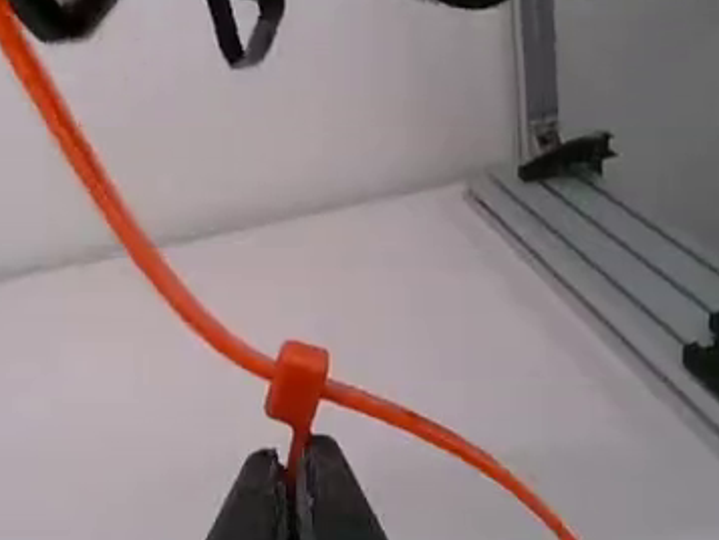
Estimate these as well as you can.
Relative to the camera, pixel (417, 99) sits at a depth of 36.1 inches.
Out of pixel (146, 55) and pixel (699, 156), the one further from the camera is pixel (699, 156).
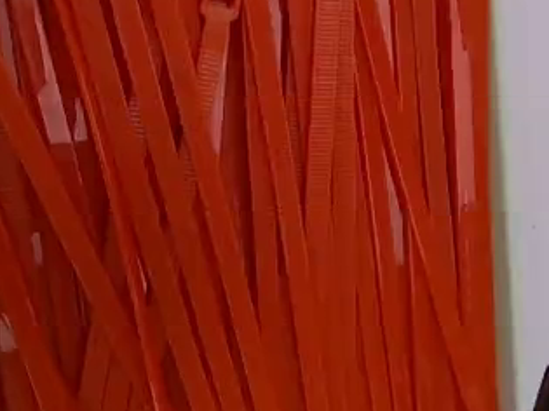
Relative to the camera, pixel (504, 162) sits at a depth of 8.2 inches.
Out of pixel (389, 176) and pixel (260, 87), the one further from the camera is pixel (389, 176).
